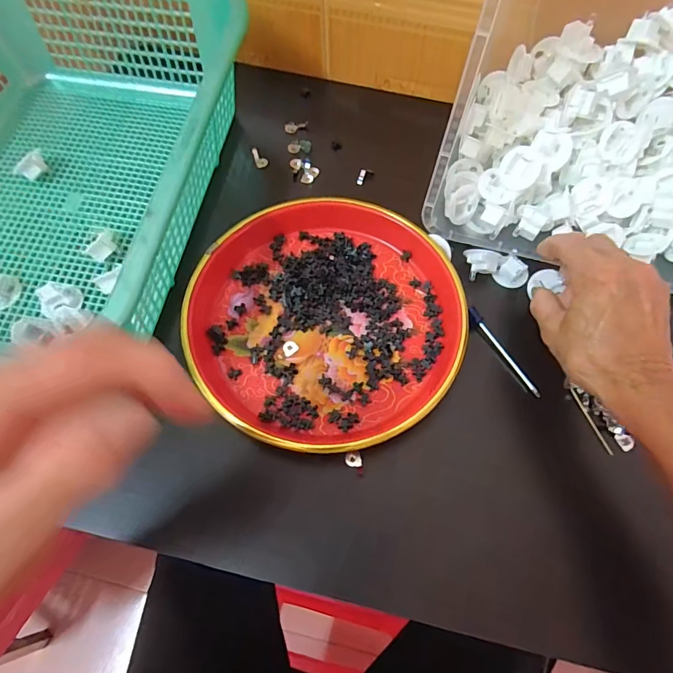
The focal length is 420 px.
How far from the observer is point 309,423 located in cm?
31.8

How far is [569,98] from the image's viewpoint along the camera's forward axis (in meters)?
0.345

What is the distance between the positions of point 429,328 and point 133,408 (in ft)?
0.847

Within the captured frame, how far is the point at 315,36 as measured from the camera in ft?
1.482

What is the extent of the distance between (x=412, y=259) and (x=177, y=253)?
203 millimetres

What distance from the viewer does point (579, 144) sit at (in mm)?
355

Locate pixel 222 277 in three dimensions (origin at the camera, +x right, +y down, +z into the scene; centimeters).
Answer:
(-9.8, -5.0, 36.6)

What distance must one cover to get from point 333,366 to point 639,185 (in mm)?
299

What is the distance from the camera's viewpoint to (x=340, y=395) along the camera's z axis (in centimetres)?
32.7

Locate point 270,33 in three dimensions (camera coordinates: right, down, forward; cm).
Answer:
(-7.0, -32.3, 47.1)

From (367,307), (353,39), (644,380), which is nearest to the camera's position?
(644,380)

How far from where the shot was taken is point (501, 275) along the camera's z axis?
0.371m

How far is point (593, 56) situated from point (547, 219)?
5.42 inches

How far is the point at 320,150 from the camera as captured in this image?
441 mm

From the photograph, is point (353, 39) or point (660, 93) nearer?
point (660, 93)

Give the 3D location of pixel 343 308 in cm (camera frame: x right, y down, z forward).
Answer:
(0.6, -2.3, 35.7)

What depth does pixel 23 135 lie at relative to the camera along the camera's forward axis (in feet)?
1.504

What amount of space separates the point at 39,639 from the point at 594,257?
4.154ft

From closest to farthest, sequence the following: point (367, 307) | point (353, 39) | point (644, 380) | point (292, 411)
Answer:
point (644, 380) < point (292, 411) < point (367, 307) < point (353, 39)

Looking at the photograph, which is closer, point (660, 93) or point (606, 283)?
point (606, 283)

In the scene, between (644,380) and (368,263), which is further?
(368,263)

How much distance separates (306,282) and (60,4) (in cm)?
37.2

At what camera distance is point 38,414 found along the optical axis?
12.9 cm
